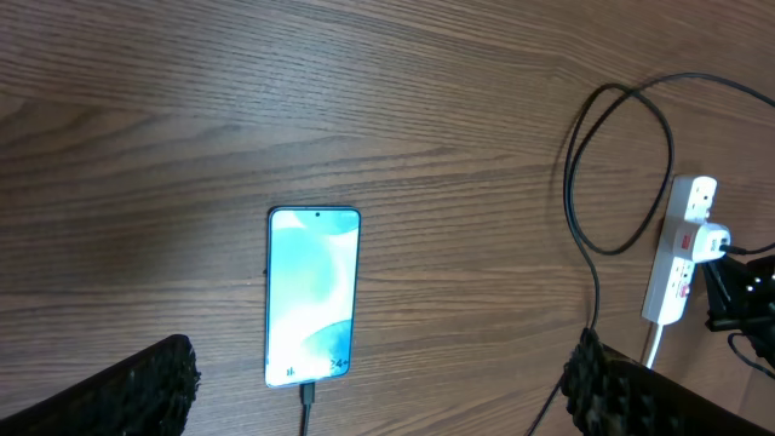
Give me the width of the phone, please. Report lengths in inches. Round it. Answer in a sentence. I'd put it at 3 inches.
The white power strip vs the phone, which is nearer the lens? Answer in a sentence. That would be the phone.
